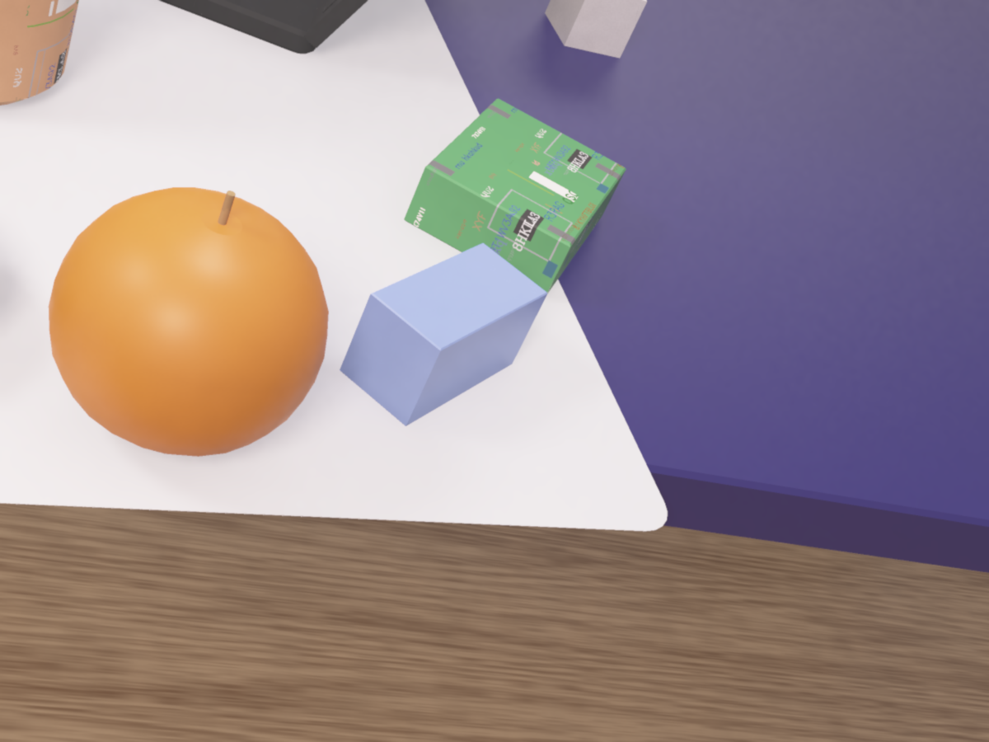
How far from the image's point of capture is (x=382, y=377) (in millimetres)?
458

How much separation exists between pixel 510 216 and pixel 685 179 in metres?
0.175

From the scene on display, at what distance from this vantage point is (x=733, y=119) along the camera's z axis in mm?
764

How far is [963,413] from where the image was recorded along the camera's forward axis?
61.0 cm

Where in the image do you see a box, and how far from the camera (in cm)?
(515, 192), 55.0 cm

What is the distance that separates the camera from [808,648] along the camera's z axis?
153.4 centimetres

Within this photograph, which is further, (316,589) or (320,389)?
(316,589)

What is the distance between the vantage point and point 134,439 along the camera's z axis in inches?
15.11

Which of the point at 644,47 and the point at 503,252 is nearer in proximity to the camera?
the point at 503,252

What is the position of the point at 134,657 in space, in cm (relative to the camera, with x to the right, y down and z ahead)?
(-31.7, 25.2, 119.3)

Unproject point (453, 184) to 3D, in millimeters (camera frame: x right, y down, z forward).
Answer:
(-16, -74, 540)

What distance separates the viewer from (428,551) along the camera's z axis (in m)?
1.425

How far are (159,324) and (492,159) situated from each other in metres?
0.234

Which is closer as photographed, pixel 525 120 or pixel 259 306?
pixel 259 306

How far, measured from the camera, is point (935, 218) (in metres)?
0.765

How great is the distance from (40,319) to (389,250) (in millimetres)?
150

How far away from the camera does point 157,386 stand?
1.200 feet

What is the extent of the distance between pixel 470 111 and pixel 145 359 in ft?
1.060
